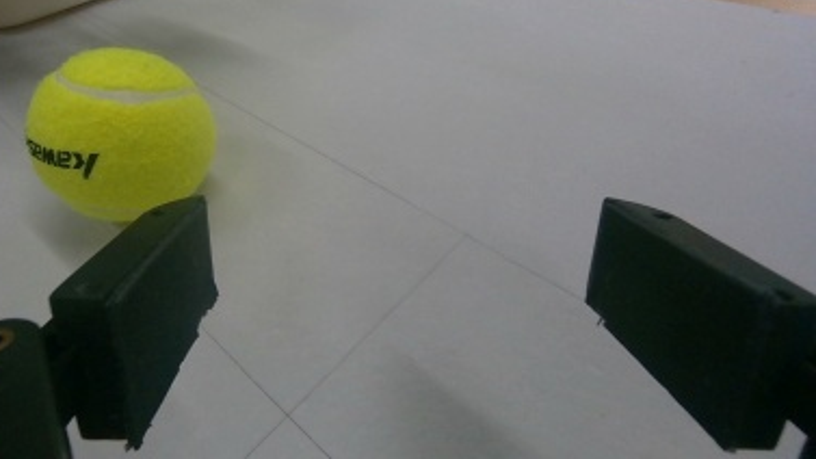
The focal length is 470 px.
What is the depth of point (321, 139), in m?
0.233
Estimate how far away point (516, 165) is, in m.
0.213
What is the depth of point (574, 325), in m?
0.154
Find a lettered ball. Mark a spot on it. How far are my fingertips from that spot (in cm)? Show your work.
Where the fingertips would meet: pixel (393, 226), depth ≈ 11.2 cm
Lettered ball: pixel (120, 133), depth ≈ 15.8 cm
Ahead = object depth - fingertip depth = 15.8 - 11.2 = 4.6 cm
Right of the fingertips ≈ -8.8 cm
Down from the fingertips ≈ -2.9 cm
Straight-line distance = sqrt(ahead^2 + right^2 + down^2) = sqrt(4.6^2 + (-8.8)^2 + (-2.9)^2) = 10.3 cm
